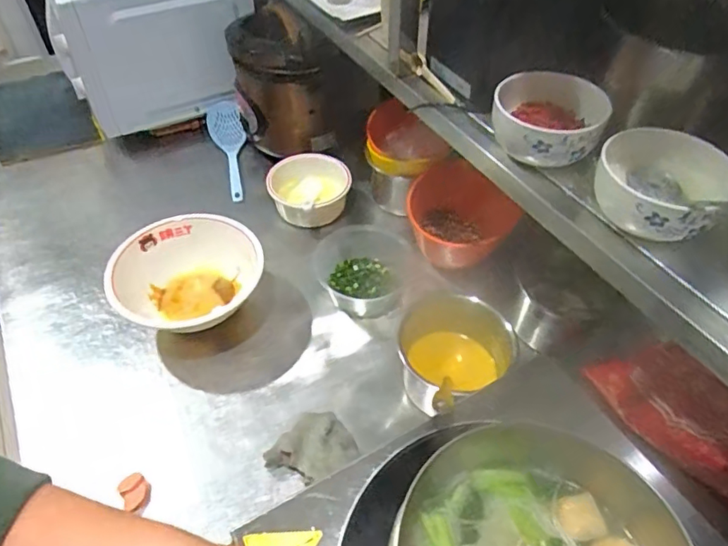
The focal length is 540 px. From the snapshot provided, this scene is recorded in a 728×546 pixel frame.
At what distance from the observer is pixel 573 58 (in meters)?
0.661

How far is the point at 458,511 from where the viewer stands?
442 millimetres

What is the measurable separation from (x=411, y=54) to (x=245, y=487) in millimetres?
537

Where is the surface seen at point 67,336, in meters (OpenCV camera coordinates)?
(-0.402, 0.086, 0.730)

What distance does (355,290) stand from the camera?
77.7 cm

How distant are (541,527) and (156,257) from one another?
579 mm

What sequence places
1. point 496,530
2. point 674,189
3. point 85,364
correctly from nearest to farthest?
1. point 496,530
2. point 674,189
3. point 85,364

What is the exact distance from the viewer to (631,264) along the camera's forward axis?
47.9 centimetres

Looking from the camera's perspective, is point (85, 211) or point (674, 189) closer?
point (674, 189)

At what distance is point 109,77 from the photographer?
1011 millimetres

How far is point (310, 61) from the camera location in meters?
0.841

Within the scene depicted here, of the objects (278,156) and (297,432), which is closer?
(297,432)

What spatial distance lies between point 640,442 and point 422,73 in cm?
50.9

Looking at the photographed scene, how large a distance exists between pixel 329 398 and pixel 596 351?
1.216ft

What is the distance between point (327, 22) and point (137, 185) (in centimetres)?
45.6

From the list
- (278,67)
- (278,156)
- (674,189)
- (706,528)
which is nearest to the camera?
(674,189)

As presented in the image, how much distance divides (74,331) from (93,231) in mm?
198

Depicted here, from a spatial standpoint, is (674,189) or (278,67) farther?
(278,67)

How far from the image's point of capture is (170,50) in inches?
38.81

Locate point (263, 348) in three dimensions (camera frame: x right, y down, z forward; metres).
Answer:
(-0.136, 0.103, 0.729)

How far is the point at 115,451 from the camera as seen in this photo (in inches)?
25.17

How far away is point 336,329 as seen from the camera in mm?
769

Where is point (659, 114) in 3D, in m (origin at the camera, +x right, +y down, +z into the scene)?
(0.291, -0.156, 0.530)
